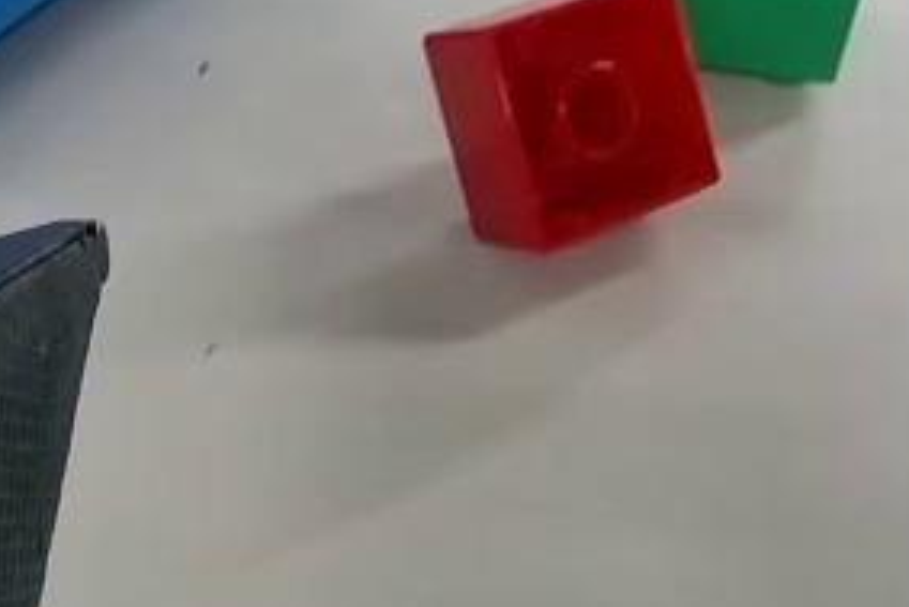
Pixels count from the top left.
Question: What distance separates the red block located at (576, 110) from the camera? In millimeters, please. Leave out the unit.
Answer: 177

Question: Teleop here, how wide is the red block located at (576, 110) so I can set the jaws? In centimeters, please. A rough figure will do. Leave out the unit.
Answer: 4

